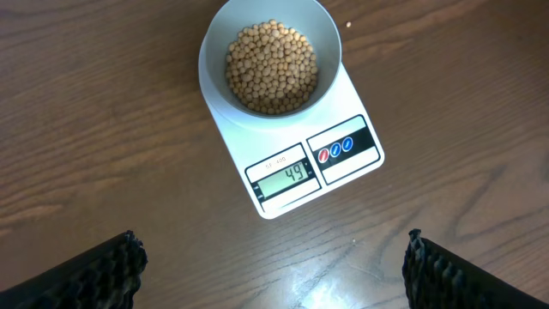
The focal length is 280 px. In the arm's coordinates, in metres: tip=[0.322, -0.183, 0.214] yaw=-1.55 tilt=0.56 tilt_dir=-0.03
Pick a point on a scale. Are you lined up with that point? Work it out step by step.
Scale: pixel (302, 153)
Where the gripper would land: (270, 206)
Gap right in the image ≈ 0.034 m
Gap up in the image ≈ 0.056 m
Image right, in the arm's axes = (cos(yaw), sin(yaw)) = (cos(-1.55), sin(-1.55)) = (0.021, -1.000)
Image up, in the arm's axes = (-sin(yaw), cos(yaw)) = (1.000, 0.021)
Move = gap right × image right + gap up × image up = 0.034 × (0.021, -1.000) + 0.056 × (1.000, 0.021) = (0.057, -0.033) m
Goal = tip + move = (0.322, -0.183) + (0.057, -0.033) = (0.379, -0.216) m
Length of the move = √(0.057² + (-0.033)²) = 0.066 m
Lined up (within 0.02 m)? 0.066 ≥ 0.02, so no
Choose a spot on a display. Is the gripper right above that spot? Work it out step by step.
Display: pixel (290, 176)
Where the gripper would land: (270, 206)
Gap right in the image ≈ 0.022 m
Gap up in the image ≈ 0.032 m
Image right, in the arm's axes = (cos(yaw), sin(yaw)) = (cos(-1.55), sin(-1.55)) = (0.021, -1.000)
Image up, in the arm's axes = (-sin(yaw), cos(yaw)) = (1.000, 0.021)
Move = gap right × image right + gap up × image up = 0.022 × (0.021, -1.000) + 0.032 × (1.000, 0.021) = (0.032, -0.021) m
Goal = tip + move = (0.322, -0.183) + (0.032, -0.021) = (0.354, -0.204) m
Length of the move = √(0.032² + (-0.021)²) = 0.038 m
Lined up (within 0.02 m)? 0.038 ≥ 0.02, so no
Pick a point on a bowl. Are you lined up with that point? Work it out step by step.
Bowl: pixel (302, 14)
Where the gripper would land: (270, 206)
Gap right in the image ≈ 0.029 m
Gap up in the image ≈ 0.184 m
Image right, in the arm's axes = (cos(yaw), sin(yaw)) = (cos(-1.55), sin(-1.55)) = (0.021, -1.000)
Image up, in the arm's axes = (-sin(yaw), cos(yaw)) = (1.000, 0.021)
Move = gap right × image right + gap up × image up = 0.029 × (0.021, -1.000) + 0.184 × (1.000, 0.021) = (0.185, -0.025) m
Goal = tip + move = (0.322, -0.183) + (0.185, -0.025) = (0.507, -0.208) m
Length of the move = √(0.185² + (-0.025)²) = 0.187 m
Lined up (within 0.02 m)? 0.187 ≥ 0.02, so no
